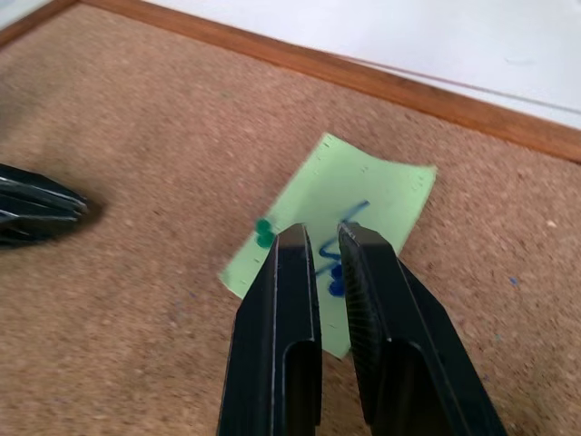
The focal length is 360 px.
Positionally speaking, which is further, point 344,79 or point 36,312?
point 344,79

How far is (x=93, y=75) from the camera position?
0.691 feet

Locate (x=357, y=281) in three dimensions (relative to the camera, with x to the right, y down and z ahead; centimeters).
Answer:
(1.6, 1.4, 7.9)

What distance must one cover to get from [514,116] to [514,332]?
3.90 inches

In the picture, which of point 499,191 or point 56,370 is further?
point 499,191

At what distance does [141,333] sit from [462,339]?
108mm

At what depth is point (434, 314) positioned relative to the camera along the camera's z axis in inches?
2.65

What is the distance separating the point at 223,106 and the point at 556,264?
0.159m

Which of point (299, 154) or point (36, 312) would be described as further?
point (299, 154)

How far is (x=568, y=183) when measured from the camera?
14.3 cm

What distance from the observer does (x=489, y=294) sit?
12.2 cm

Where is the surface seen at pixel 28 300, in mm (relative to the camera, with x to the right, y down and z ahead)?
(-98, 31, 134)

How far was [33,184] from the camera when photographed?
5.31 inches

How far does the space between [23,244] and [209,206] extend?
0.079 metres

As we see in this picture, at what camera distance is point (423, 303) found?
2.73 inches

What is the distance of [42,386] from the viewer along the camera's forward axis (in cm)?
11.7

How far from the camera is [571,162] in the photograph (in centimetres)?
14.8

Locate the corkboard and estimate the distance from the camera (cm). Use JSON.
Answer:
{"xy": [137, 301], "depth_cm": 13.0}
